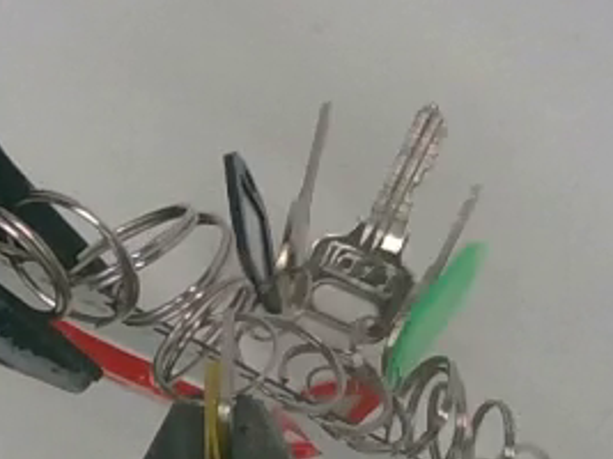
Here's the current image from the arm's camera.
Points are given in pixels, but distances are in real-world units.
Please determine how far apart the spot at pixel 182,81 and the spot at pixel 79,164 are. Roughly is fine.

About 2 in.

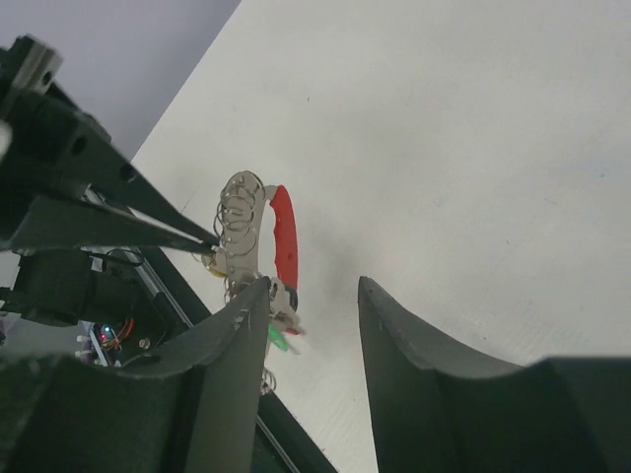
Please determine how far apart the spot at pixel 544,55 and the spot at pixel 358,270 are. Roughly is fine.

About 10 in.

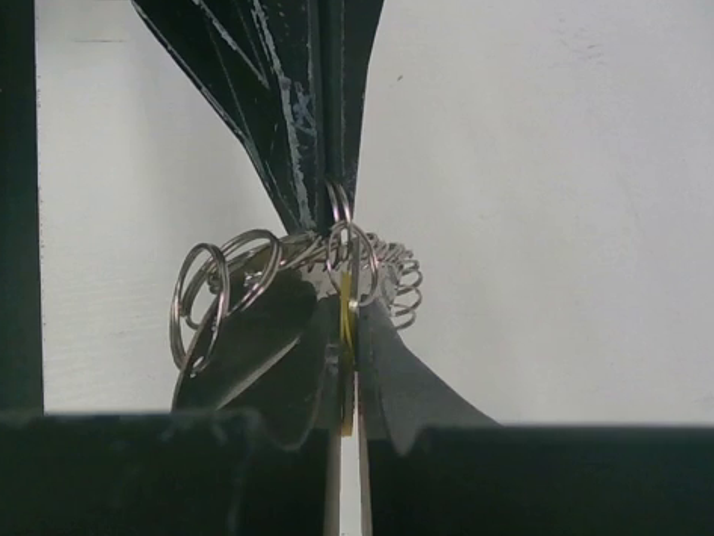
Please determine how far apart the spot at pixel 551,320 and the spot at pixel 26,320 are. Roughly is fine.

About 13 in.

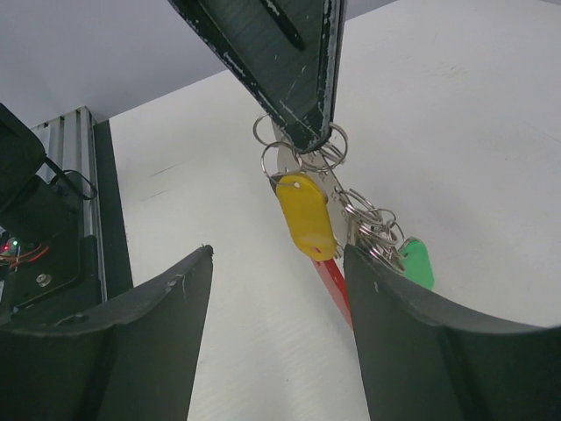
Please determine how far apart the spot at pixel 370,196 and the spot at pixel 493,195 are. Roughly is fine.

About 4 in.

